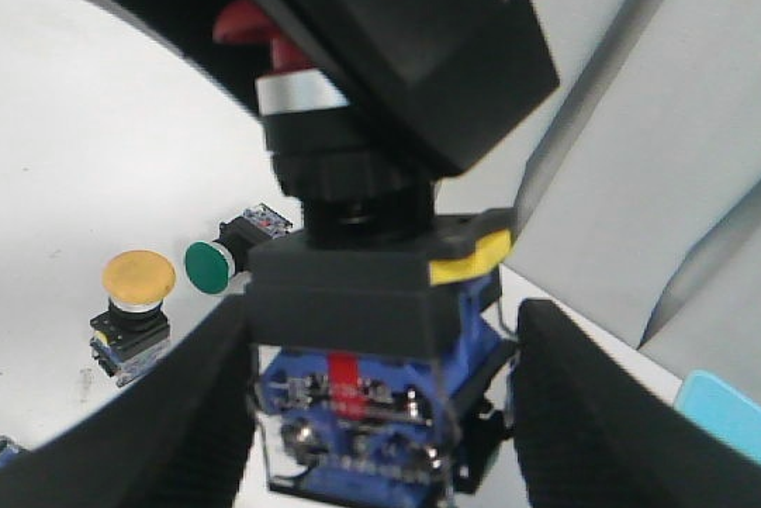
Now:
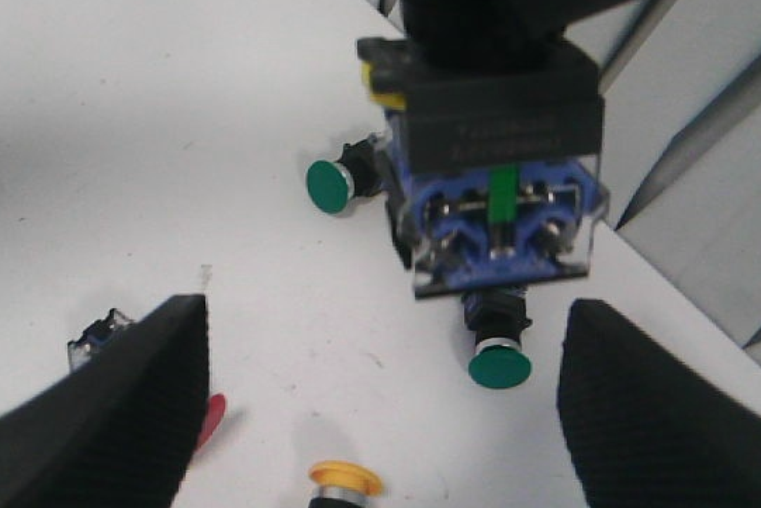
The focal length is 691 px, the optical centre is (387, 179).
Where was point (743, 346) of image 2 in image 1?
[637, 347]
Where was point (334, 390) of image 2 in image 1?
hidden
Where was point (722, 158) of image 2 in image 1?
[571, 173]
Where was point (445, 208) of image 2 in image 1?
moved
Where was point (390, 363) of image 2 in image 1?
hidden
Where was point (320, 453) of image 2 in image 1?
out of view
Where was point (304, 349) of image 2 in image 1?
hidden
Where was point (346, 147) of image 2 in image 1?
[222, 225]
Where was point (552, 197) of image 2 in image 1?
moved
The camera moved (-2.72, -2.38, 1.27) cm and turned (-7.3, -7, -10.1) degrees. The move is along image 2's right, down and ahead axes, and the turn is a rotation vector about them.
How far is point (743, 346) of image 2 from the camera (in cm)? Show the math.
Same point in image 1: (637, 347)
Lens distortion: small
Corrected for the turn = (637, 347) rotated by (7.3, 7, 10.1) degrees = (701, 312)
Shift in x = 701 - 743 = -42 px
Pixels from centre = 701 - 387 = 314 px
Depth = (focal length * move right - pixels from centre * move ahead) / shift = (691 * (-2.72) - 314 * 1.27) / (-42) = (-1879.52 - 398.78) / (-42) = -2278.3 / (-42) = 54.2 cm
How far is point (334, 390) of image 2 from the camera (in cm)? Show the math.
Same point in image 1: hidden, so can't triangulate
Depth ~ 40.8 cm
